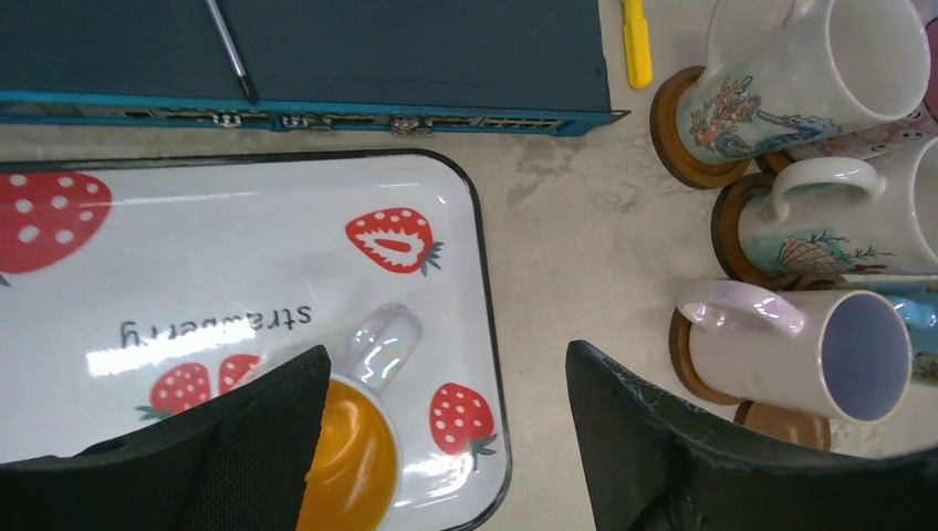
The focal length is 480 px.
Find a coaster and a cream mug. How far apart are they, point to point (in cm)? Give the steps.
Coaster: pixel (705, 176), depth ≈ 41.3 cm
Cream mug: pixel (805, 351), depth ≈ 29.5 cm
Difference across the image ≈ 13.3 cm
Depth difference = 41.3 - 29.5 = 11.8 cm
Distance = √(difference across the image² + depth difference²) = √(13.3² + 11.8²) = 17.8 cm
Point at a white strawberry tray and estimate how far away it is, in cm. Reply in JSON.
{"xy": [190, 264], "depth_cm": 29.2}
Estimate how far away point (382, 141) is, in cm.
33.4
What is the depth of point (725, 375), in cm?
36.3
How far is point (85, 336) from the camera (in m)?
0.273
